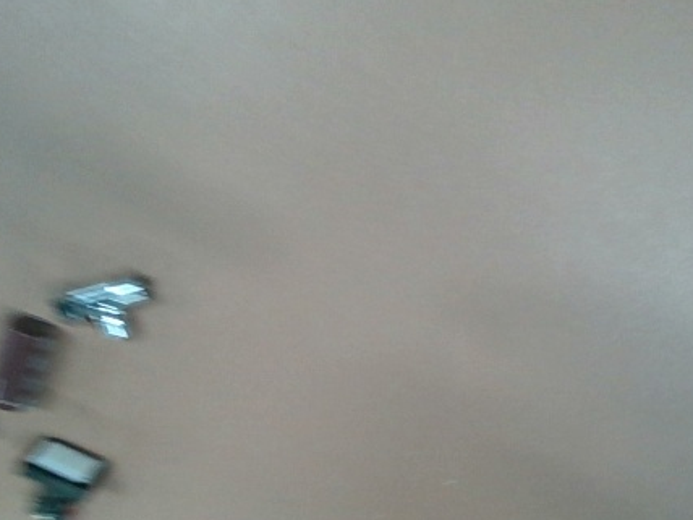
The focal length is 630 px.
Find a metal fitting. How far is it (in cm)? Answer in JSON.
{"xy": [104, 303], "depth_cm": 40.6}
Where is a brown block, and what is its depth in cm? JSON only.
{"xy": [23, 363], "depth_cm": 41.4}
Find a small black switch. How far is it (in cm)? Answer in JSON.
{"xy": [62, 473], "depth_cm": 42.9}
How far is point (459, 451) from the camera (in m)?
0.443
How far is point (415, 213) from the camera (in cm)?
39.7
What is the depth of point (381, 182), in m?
0.392
